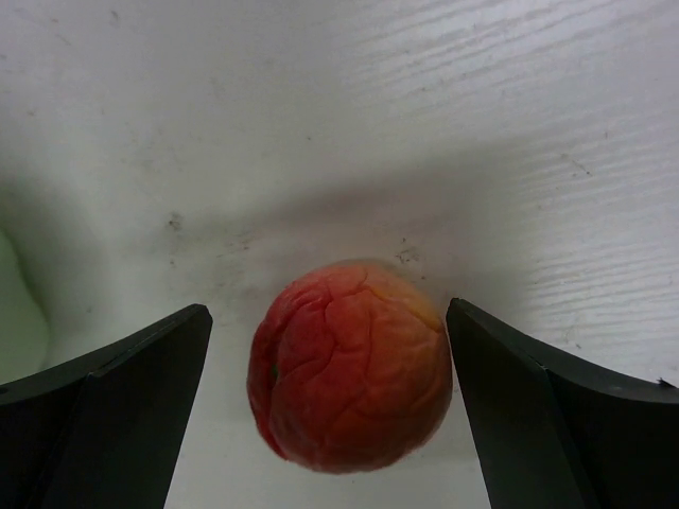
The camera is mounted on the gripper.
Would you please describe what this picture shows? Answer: A wrinkled, round, red-orange object that looks like a fruit sits on a pale, smudged surface between two dark gripper fingers, with part of a pale green object at the left edge.
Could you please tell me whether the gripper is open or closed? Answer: The gripper is open, with a gap between its two dark fingers.
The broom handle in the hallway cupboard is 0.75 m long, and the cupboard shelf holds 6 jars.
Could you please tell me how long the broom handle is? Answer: The broom handle is 0.75 m long.
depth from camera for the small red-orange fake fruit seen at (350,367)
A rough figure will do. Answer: 5 in
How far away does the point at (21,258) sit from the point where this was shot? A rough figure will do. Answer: 8 in
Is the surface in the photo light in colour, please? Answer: Yes, it is.
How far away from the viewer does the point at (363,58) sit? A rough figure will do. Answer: 5 in
